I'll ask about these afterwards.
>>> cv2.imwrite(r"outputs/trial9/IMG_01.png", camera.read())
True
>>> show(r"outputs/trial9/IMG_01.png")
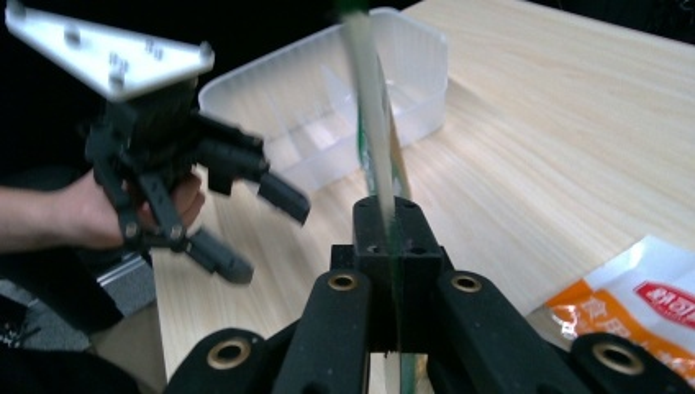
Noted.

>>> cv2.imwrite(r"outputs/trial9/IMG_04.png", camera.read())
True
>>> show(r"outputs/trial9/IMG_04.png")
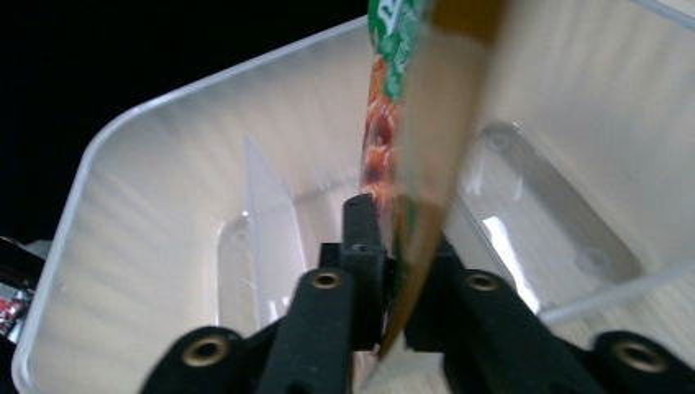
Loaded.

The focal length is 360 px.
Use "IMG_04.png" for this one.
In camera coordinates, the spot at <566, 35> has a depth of 7 in.
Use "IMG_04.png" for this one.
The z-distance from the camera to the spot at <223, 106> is 7 in.
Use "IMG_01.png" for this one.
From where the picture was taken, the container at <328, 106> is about 18 in away.
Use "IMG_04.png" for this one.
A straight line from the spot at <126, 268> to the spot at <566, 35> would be 9 in long.
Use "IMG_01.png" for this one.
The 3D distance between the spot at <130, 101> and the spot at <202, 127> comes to 2 in.
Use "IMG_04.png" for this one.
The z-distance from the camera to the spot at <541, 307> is 6 in.
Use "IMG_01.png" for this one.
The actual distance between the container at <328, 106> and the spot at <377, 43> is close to 4 in.
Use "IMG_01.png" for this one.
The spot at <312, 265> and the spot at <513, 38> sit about 16 in from each other.
